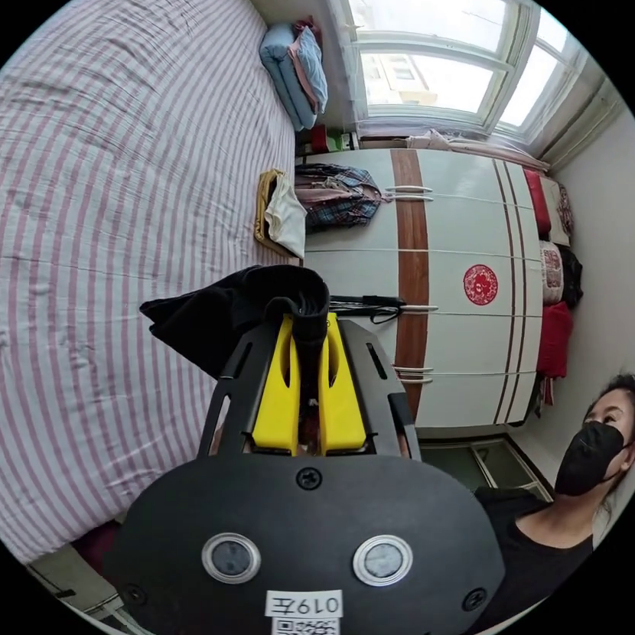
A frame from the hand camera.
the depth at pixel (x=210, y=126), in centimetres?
44.2
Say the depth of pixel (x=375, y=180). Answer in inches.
64.1
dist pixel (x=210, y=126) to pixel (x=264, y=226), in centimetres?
41.5
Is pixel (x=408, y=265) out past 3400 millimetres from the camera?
No
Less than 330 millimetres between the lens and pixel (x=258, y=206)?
No
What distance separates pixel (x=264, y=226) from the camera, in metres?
0.771
